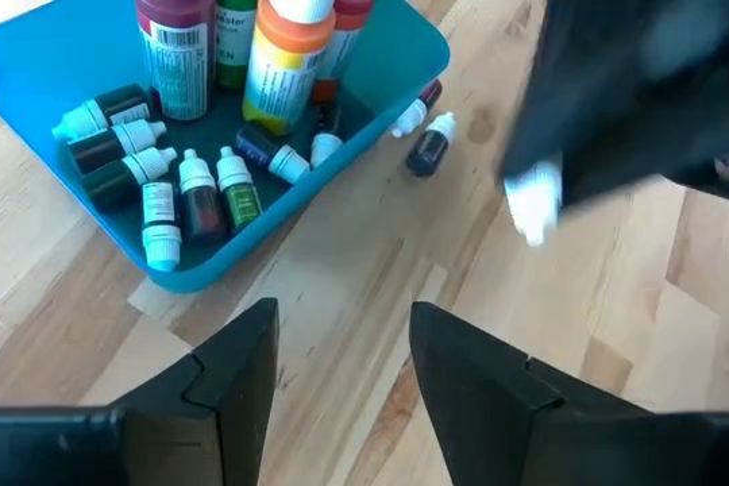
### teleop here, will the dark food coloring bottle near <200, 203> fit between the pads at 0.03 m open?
yes

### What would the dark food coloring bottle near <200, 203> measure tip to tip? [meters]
0.044 m

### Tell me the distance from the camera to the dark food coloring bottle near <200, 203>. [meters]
0.212 m

